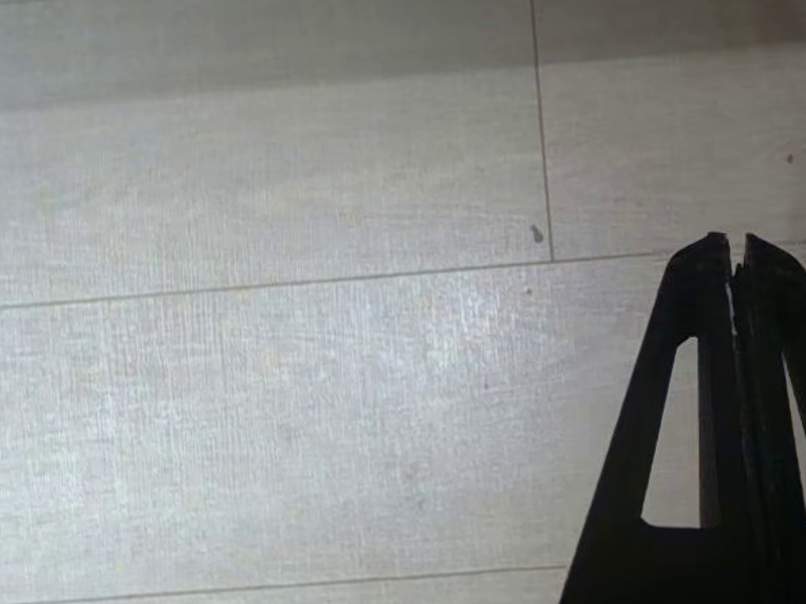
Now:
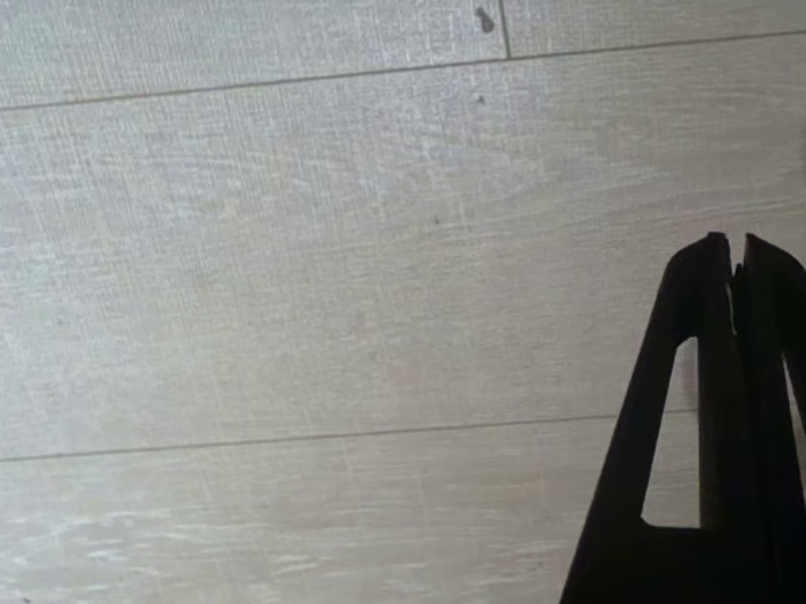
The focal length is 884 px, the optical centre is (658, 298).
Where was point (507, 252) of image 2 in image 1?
[540, 412]
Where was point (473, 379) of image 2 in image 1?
[503, 525]
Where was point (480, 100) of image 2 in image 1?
[528, 291]
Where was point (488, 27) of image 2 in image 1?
[539, 239]
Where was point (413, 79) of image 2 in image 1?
[480, 275]
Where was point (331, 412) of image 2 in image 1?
[378, 555]
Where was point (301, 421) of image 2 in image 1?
[350, 564]
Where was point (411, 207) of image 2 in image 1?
[467, 374]
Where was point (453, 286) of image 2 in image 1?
[494, 440]
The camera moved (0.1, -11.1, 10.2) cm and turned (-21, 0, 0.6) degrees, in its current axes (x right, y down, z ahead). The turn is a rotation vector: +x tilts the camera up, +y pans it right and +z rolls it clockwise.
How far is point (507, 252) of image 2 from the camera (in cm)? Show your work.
Same point in image 1: (540, 412)
Lens distortion: small
Without the rotation = (540, 412) rotated by (21, 0, -0.6) degrees = (537, 85)
Disparity in y = 85 - 252 = -167 px
Pixels from centre = 85 - 298 = -213 px
Depth = (focal length * move down - pixels from centre * move ahead) / disparity = (884 * (-11.1) - (-213) * 10.2) / (-167) = (-9812.4 - (-2172.6)) / (-167) = -7639.8 / (-167) = 45.7 cm
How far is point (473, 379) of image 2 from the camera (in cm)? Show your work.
Same point in image 1: (503, 525)
Lens distortion: small
Without the rotation = (503, 525) rotated by (21, 0, -0.6) degrees = (508, 197)
Disparity in y = 197 - 379 = -182 px
Pixels from centre = 197 - 298 = -101 px
Depth = (focal length * move down - pixels from centre * move ahead) / disparity = (884 * (-11.1) - (-101) * 10.2) / (-182) = (-9812.4 - (-1030.2)) / (-182) = -8782.2 / (-182) = 48.3 cm
